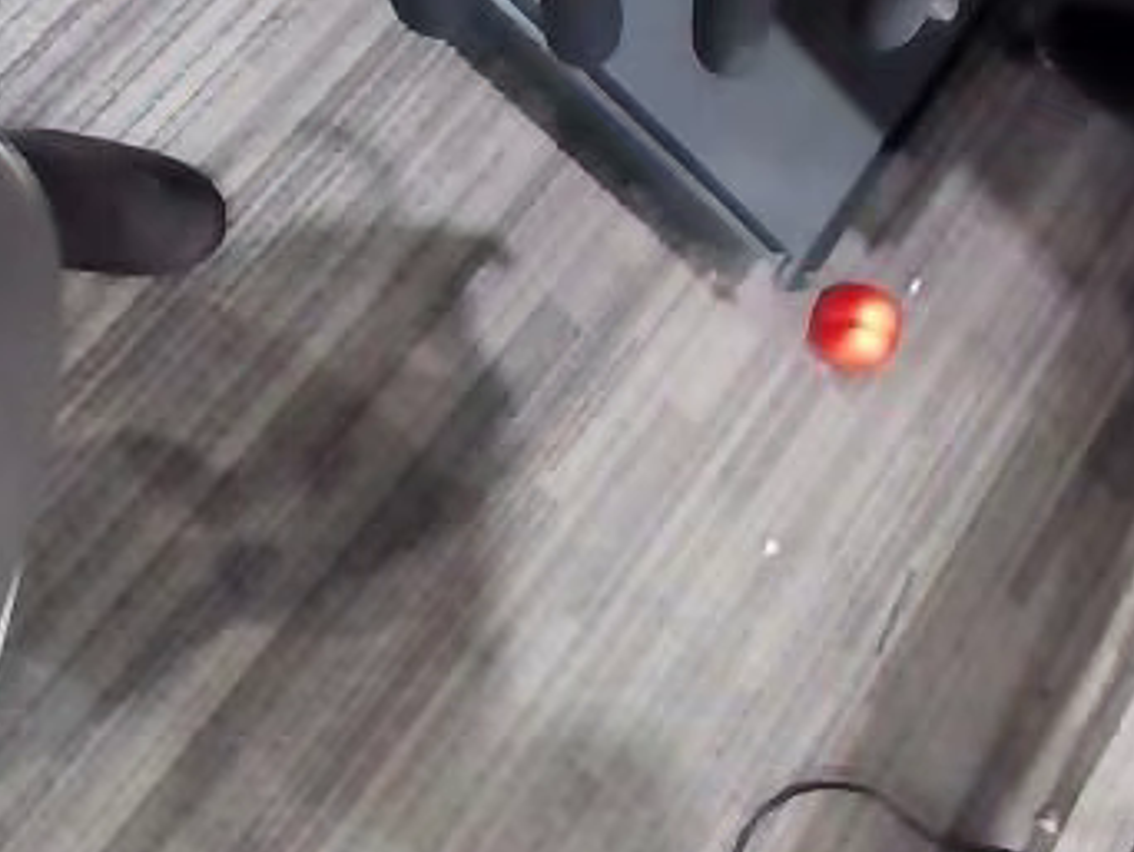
[request] More than 0.04 m wide: is that true of the red ball? Yes or no?
[reply] Yes
